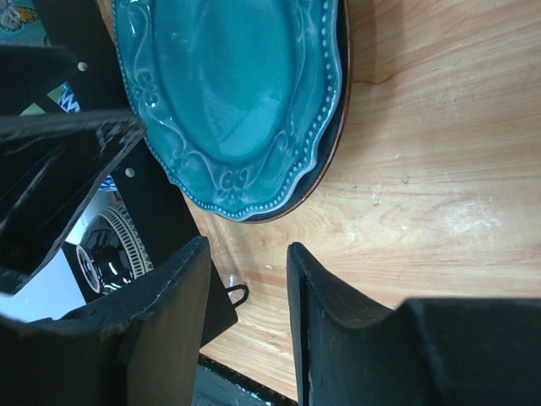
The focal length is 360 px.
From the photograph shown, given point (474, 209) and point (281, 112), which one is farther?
point (281, 112)

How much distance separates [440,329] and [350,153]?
177 millimetres

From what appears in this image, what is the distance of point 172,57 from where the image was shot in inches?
10.12

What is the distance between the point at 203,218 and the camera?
1.111 feet

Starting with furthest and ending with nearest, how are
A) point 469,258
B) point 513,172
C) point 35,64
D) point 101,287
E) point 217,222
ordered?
point 101,287 > point 217,222 > point 35,64 > point 469,258 > point 513,172

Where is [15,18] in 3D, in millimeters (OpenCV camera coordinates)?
(-215, -156, 296)

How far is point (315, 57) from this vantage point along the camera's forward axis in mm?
158

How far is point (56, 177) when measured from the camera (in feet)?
0.46

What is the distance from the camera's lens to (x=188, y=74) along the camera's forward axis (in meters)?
0.25

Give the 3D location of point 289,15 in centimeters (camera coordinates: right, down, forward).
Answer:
(0.9, -9.0, 17.3)

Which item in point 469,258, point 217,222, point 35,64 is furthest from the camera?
point 217,222

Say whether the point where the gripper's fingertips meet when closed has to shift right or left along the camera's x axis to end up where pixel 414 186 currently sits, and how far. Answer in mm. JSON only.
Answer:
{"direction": "right", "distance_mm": 82}

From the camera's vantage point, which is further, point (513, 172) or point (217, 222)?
point (217, 222)

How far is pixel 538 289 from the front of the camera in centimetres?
15.9

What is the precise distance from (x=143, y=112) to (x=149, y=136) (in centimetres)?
1.9

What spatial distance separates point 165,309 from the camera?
80 millimetres

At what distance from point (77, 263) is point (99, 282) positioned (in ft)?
0.53

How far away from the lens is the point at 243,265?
31.8cm

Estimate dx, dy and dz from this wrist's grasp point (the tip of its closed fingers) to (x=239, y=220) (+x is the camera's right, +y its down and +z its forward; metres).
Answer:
(-0.011, -0.006, 0.087)

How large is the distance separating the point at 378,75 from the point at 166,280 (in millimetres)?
141

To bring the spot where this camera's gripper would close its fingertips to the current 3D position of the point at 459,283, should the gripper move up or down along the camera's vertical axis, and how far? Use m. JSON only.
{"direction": "down", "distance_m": 0.023}

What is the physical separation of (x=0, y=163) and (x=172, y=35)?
16.3 centimetres

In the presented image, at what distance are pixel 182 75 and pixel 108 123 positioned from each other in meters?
0.12

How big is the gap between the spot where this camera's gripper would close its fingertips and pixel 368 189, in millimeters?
87

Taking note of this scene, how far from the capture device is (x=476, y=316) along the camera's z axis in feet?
0.11

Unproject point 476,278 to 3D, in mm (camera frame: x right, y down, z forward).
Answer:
(100, 37, 177)

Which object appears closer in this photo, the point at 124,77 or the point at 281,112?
the point at 281,112
